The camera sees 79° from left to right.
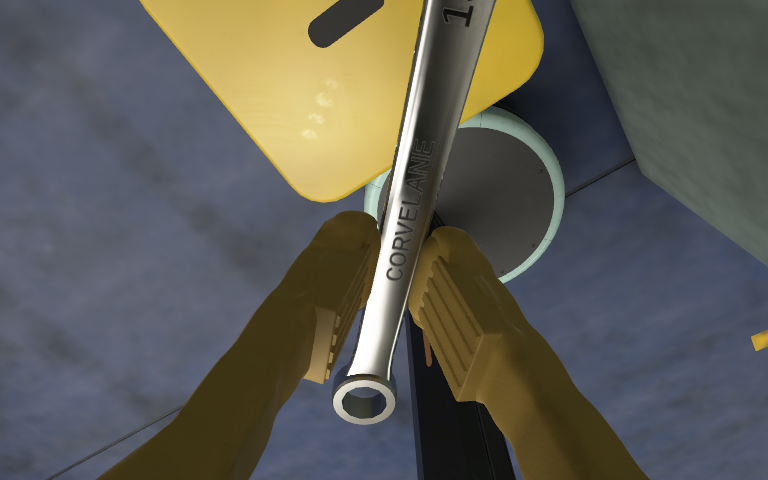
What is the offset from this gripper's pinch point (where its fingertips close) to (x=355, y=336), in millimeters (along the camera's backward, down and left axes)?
(-1268, 281, 88)

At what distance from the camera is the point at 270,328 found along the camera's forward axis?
0.088 m

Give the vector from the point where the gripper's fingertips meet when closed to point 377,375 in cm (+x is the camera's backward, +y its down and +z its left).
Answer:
(-1.5, 3.7, 0.5)

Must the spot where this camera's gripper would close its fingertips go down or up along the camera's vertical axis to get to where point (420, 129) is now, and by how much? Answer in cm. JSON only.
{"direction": "up", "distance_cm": 3.3}

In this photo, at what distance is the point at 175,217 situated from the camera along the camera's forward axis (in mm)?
1204

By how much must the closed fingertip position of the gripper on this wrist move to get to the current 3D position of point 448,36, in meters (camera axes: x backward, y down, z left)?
(0.032, -0.051, -0.011)

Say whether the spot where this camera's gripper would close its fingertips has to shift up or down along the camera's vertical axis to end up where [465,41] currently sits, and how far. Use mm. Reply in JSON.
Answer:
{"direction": "up", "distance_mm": 51}

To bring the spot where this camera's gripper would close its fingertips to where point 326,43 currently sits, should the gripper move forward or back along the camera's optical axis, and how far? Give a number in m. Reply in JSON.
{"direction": "forward", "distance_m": 0.269}

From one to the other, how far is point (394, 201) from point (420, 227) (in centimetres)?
1.0

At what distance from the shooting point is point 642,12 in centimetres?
71.0

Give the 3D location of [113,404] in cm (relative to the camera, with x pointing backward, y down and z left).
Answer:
(-153.0, 53.5, 88.0)

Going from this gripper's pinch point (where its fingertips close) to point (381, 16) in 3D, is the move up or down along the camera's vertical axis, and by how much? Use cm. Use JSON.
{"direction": "up", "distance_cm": 19.4}

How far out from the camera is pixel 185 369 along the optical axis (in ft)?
4.788

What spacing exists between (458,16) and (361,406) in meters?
0.124

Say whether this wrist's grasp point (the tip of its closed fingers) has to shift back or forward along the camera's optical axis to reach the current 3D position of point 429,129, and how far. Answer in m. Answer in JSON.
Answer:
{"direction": "back", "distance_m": 0.022}

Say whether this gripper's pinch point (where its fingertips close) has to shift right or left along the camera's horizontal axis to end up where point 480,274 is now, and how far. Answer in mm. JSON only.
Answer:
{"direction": "right", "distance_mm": 21}

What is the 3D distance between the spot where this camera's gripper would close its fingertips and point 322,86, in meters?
0.326

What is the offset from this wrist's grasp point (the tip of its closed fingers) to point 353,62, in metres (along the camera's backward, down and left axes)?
(-0.277, -0.162, 0.030)

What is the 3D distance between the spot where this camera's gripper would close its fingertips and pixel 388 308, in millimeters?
14
